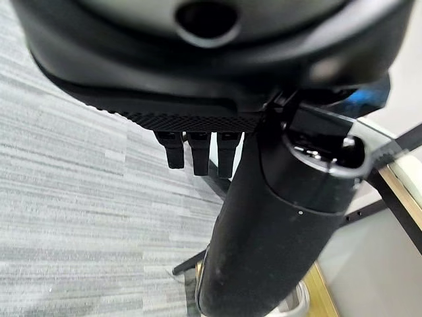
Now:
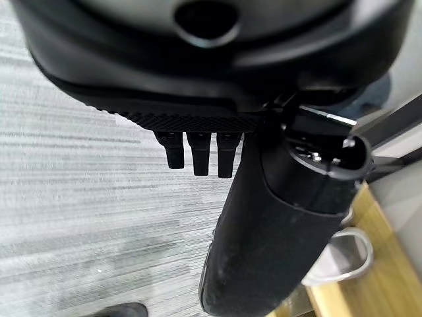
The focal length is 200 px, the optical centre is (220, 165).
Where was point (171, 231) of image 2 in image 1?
[132, 262]
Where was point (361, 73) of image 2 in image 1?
on the gripper
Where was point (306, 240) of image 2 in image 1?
on the gripper
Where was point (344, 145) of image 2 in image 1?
on the gripper
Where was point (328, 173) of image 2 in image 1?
on the gripper
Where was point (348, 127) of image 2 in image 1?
on the gripper
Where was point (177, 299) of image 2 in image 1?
out of view
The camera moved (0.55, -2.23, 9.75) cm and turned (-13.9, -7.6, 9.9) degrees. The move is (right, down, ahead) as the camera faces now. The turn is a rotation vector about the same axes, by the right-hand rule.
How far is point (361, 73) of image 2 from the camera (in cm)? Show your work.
Match in image 1: it moves with the camera, so can't triangulate
Estimated depth ≈ 5.1 cm
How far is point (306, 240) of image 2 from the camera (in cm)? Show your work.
Match in image 1: it moves with the camera, so can't triangulate
Estimated depth ≈ 6.5 cm
